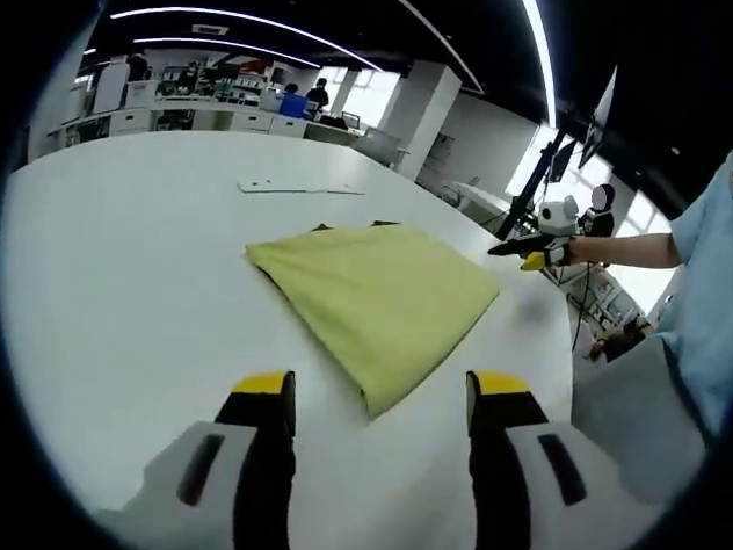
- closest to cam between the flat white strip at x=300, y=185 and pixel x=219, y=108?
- It looks like the flat white strip at x=300, y=185 is nearer.
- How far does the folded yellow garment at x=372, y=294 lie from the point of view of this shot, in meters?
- Maybe 0.258 m.
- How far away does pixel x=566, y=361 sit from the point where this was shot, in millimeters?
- That's 292 mm.
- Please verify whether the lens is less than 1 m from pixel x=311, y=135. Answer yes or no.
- No.
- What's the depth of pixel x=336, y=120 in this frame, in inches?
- Maybe 94.5 in.
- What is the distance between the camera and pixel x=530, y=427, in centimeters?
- About 5.9 cm.
